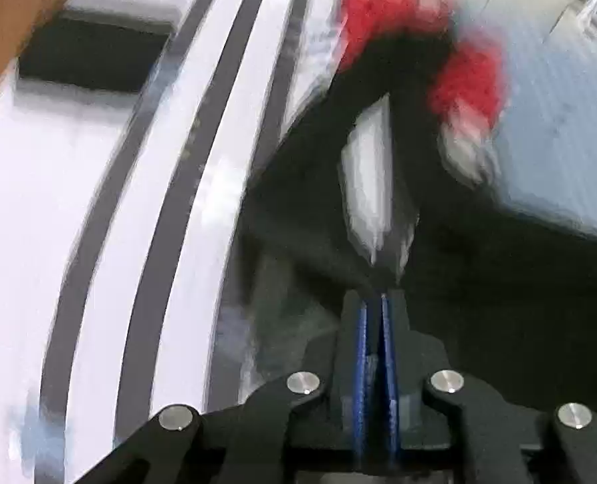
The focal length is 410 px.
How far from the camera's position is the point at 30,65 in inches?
20.53

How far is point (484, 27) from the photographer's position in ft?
3.131

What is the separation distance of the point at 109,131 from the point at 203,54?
23.2 centimetres

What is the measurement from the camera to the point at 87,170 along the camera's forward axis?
0.532 metres

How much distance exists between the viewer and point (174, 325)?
0.471 metres

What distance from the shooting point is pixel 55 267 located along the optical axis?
18.29 inches

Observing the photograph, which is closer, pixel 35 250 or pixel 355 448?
pixel 355 448

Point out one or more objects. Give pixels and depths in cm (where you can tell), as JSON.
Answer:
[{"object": "bed", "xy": [50, 188], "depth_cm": 50.7}, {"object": "red garment", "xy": [464, 81], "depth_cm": 68.8}, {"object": "black garment", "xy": [551, 288]}]

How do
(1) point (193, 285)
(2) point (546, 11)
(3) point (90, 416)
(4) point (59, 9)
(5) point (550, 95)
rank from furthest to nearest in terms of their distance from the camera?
(2) point (546, 11), (5) point (550, 95), (4) point (59, 9), (1) point (193, 285), (3) point (90, 416)

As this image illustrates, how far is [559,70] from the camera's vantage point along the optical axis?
961mm

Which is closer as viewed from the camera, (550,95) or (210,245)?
(210,245)

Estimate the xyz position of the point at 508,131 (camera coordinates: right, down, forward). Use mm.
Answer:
(440, -230, 760)

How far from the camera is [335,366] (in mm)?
85

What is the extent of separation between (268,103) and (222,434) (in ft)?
2.097

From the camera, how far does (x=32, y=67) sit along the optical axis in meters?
0.523

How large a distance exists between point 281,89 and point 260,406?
2.192 feet

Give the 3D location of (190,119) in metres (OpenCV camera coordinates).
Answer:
(-0.174, -0.185, 0.606)

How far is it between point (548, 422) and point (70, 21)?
0.816m
